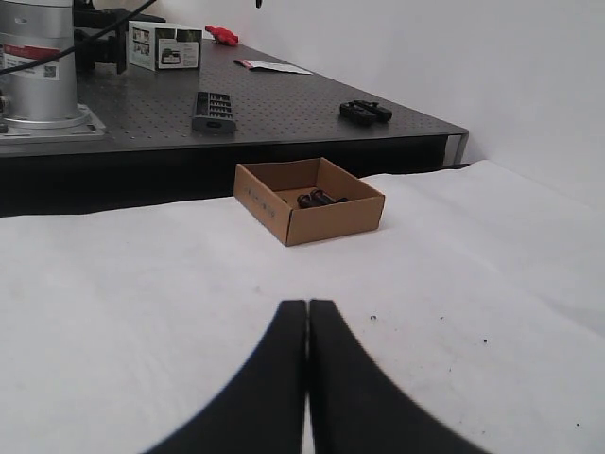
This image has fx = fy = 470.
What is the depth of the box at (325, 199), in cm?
63.0
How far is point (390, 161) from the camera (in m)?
0.907
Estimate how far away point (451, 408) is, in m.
0.366
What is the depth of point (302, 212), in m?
0.548
